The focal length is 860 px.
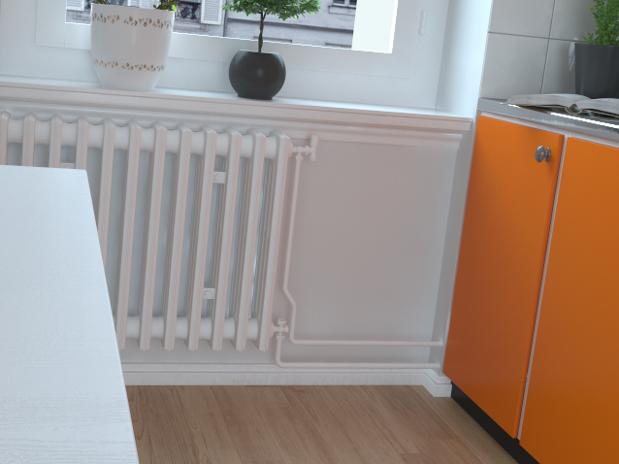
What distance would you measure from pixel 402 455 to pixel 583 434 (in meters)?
0.46

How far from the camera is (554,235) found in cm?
201

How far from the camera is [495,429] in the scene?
7.57ft

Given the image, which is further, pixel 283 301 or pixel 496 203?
pixel 283 301

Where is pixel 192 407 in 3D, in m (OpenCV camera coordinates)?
(-0.31, 0.46, 2.27)

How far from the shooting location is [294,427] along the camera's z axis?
2232 millimetres

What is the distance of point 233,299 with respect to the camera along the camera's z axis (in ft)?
7.71

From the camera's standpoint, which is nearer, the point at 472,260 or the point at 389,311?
the point at 472,260

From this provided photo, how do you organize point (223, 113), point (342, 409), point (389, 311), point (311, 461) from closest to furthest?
point (311, 461), point (223, 113), point (342, 409), point (389, 311)

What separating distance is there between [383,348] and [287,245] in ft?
1.57

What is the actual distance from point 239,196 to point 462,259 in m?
0.65

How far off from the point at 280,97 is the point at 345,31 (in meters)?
0.28

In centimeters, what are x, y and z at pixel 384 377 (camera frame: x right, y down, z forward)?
(22, 42, 257)

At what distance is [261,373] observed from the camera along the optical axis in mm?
2458

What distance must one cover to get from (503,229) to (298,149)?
0.56 meters

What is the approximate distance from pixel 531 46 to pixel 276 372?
1.15 meters

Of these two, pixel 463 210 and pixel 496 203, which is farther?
pixel 463 210

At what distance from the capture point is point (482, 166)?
2.34m

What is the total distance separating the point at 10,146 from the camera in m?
2.13

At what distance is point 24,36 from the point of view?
225 centimetres

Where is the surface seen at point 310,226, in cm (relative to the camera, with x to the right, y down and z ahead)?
(0, -2, 241)

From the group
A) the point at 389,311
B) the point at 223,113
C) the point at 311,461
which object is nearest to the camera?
the point at 311,461

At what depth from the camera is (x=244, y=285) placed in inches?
88.9
